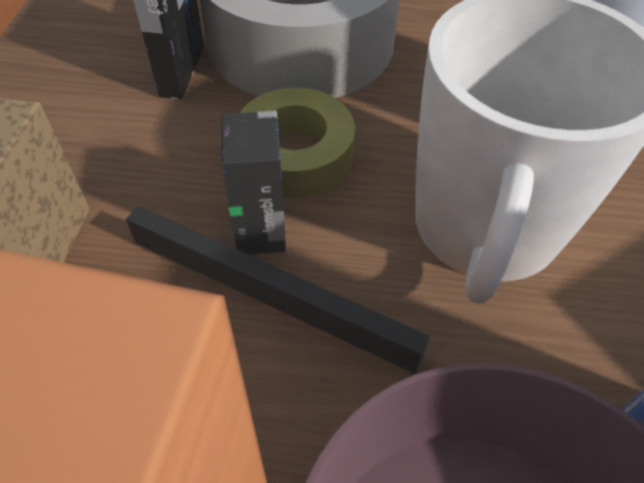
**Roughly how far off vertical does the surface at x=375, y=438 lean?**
about 7°

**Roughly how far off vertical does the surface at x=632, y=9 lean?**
about 0°

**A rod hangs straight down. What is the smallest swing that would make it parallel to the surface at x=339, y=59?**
about 0°

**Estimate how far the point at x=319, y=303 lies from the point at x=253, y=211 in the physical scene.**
about 4.7 cm

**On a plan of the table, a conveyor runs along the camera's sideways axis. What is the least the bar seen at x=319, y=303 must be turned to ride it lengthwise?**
about 27°

